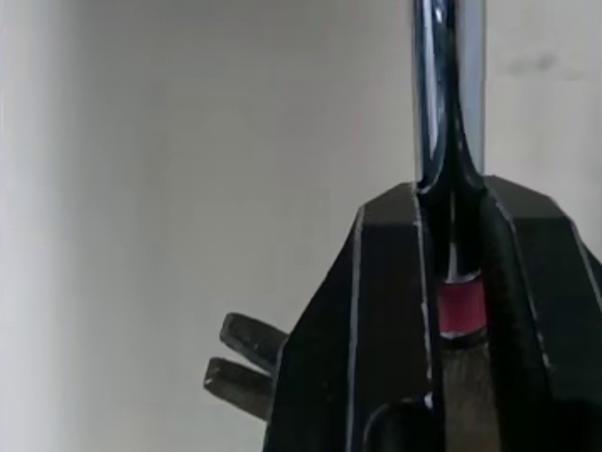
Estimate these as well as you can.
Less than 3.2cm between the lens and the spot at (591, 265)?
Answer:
No
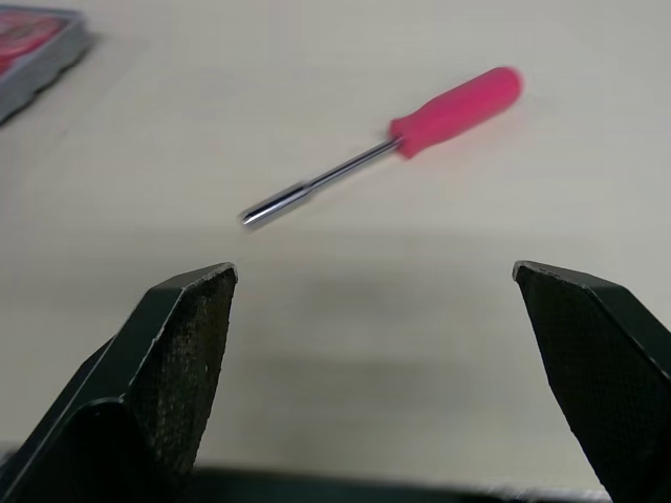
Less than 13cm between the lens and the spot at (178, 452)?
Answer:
Yes
